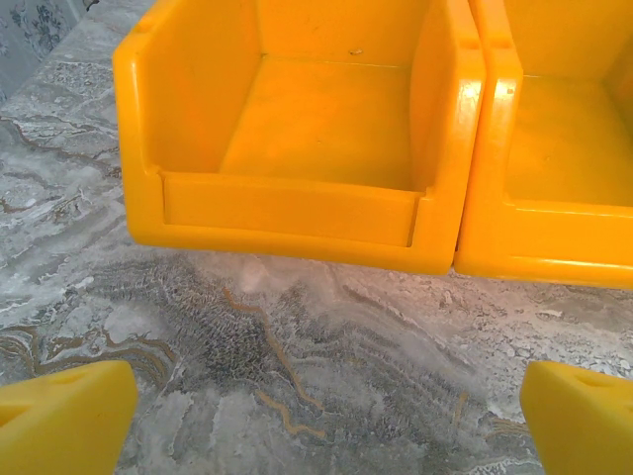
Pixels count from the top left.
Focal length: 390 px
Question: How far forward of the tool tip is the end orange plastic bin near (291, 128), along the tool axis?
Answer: 6.2in

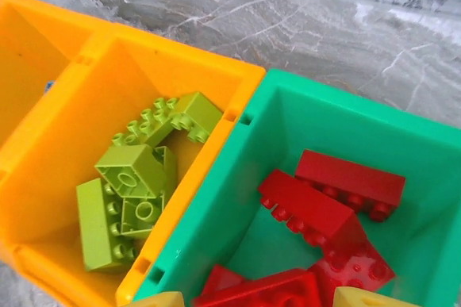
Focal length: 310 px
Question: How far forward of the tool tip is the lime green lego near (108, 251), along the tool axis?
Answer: 3.7in

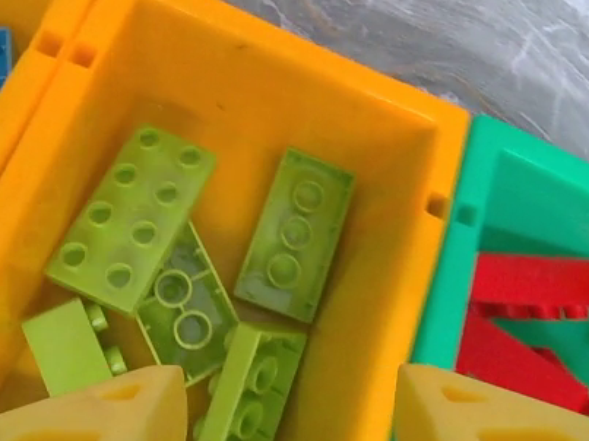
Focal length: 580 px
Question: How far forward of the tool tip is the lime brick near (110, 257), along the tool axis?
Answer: 3.5in

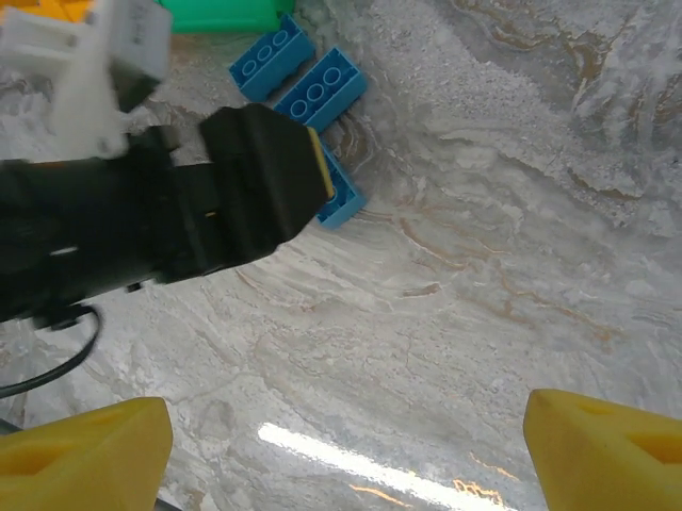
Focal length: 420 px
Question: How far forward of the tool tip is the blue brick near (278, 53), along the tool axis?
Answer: 10.6in

